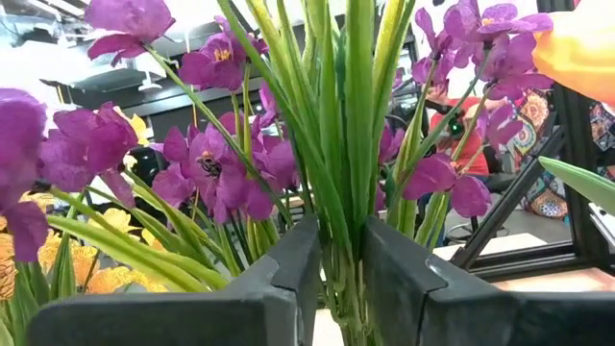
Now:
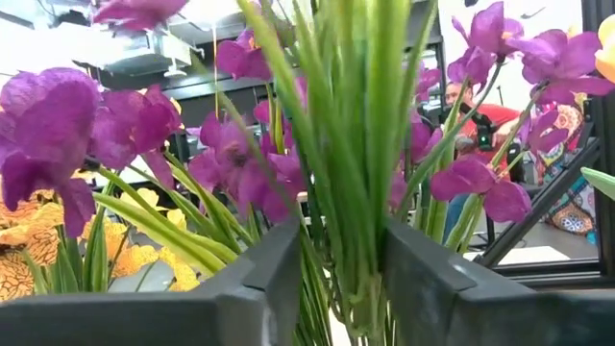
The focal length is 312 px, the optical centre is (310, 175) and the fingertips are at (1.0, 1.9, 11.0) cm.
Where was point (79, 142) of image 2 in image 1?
[25, 165]
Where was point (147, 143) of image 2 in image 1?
[103, 163]
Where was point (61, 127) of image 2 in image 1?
[5, 149]
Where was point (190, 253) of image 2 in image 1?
[158, 270]
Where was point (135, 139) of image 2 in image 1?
[90, 160]
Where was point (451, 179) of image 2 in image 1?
[417, 178]
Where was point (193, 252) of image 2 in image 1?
[161, 269]
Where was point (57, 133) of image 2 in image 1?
[1, 155]
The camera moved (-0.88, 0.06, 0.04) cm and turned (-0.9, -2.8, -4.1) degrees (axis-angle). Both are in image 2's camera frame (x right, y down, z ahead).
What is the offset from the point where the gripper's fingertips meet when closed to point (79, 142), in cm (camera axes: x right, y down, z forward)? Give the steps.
Match in image 1: (25, 165)
Lens distortion: small
Corrected for the turn = (25, 165) rotated by (0.9, 2.8, 4.1) degrees = (53, 142)
Parallax in x = 53 - 79 = -26 px
Pixels from centre = 53 - 310 = -257 px
Depth = (focal length * move right - pixels from centre * move ahead) / parallax = (312 * (-0.88) - (-257) * 0.04) / (-26) = (-274.56 - (-10.28)) / (-26) = -264.28 / (-26) = 10.2 cm
Right of the camera = (x - centre x) * depth / focal length = (79 - 310) * 10.2 / 312 = -7.6 cm
Down from the camera = (y - centre y) * depth / focal length = (142 - 175) * 10.2 / 312 = -1.1 cm
From the fingertips = (right, down, depth) - fingertips = (-7.6, -1.1, 10.2) - (1.0, 1.9, 11.0) = (-8.6, -3.0, -0.8) cm
Between the fingers? no
